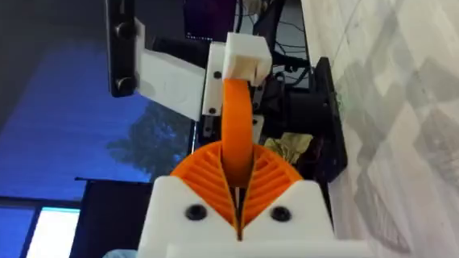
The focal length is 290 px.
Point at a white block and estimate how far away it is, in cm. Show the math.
Position in the image: (246, 55)
Opposite edges: (225, 56), (271, 63)
Apparent size = sqrt((271 - 225)**2 + (63 - 56)**2) = 47 px
Real size ~ 3.5 cm
Depth = focal length * real size / apparent size = 290 * 3.5 / 47 = 21.6 cm
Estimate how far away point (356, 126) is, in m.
0.374
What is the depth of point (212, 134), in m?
0.325
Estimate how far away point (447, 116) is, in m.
0.231
